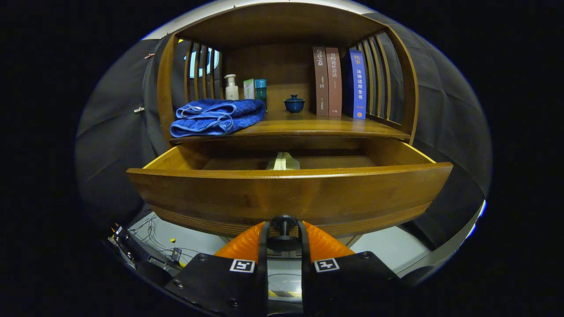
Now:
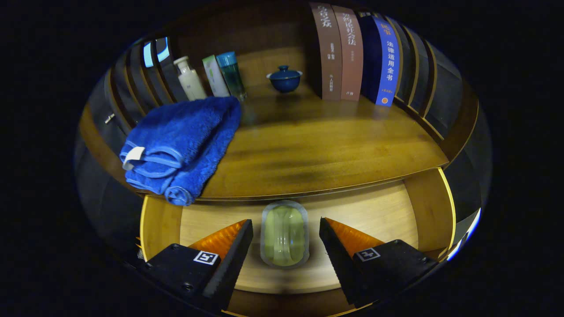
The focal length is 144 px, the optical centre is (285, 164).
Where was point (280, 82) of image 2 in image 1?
[291, 105]
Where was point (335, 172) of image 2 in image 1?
[317, 128]
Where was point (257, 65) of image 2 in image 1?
[277, 94]
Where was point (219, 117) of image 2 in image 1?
[255, 107]
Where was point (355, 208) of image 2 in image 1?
hidden
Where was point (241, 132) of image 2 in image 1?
[264, 121]
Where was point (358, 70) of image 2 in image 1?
[339, 95]
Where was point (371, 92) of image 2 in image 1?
[349, 110]
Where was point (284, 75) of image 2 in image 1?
[294, 99]
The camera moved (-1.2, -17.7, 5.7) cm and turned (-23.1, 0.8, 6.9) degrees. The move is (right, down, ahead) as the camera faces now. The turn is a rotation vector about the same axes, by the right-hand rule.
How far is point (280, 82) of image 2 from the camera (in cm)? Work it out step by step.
In image 1: (291, 105)
Lens distortion: too large to triangulate
Depth ≈ 23.9 cm
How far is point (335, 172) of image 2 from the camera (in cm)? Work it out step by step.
In image 1: (317, 128)
Lens distortion: too large to triangulate
Depth ≈ 13.8 cm
